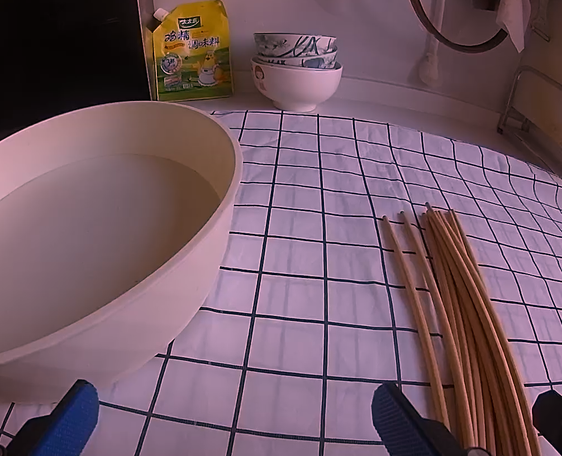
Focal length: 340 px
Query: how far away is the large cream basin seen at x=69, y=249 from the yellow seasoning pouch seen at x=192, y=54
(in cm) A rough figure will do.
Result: 42 centimeters
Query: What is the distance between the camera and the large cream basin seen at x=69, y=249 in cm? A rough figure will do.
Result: 22 centimeters
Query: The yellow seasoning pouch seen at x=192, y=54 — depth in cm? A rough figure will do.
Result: 50 centimeters
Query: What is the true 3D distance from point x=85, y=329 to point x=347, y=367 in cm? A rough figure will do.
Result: 15 centimeters
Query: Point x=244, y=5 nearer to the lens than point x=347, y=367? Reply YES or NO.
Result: NO
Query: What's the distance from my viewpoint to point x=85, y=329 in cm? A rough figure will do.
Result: 11 centimeters
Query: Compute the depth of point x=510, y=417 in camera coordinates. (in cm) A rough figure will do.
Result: 15 centimeters
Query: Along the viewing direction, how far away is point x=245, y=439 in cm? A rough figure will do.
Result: 15 centimeters
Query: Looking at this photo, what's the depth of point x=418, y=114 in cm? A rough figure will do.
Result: 57 centimeters
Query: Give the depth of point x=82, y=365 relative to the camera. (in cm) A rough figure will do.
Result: 12 centimeters
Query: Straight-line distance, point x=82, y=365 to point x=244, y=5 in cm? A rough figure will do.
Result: 56 centimeters
